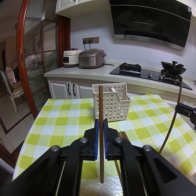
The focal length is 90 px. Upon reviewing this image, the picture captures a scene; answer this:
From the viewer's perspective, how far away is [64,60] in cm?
106.9

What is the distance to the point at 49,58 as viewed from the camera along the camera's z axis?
1136 mm

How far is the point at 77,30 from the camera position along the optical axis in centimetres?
113.3

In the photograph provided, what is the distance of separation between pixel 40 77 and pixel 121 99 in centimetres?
113.7

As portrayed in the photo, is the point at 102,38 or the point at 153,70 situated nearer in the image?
the point at 153,70

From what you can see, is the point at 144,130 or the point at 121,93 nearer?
the point at 144,130

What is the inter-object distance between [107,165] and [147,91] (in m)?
0.60

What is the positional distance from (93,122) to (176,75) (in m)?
0.88

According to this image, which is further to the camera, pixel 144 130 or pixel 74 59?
pixel 74 59

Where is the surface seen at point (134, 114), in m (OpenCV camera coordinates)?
(0.180, 0.082, 0.433)

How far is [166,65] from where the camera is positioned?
668mm

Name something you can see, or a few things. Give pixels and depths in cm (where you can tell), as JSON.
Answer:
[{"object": "kitchen counter", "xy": [98, 72], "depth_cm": 80.8}, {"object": "brown chopstick", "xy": [101, 105]}, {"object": "rice cooker", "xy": [91, 59], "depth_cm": 89.6}, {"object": "stove", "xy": [130, 68], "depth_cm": 81.7}, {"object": "yellow-green checked cloth", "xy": [65, 114], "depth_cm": 44.0}, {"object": "wok", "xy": [173, 68], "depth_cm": 61.1}]

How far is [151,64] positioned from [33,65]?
1495 millimetres

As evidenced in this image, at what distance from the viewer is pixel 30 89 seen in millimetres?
937

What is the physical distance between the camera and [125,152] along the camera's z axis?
2.34 inches

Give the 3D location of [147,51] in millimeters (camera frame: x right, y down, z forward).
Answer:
(620, -588, 944)

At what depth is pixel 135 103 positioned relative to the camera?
520 millimetres

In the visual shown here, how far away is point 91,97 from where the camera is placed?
0.87 meters
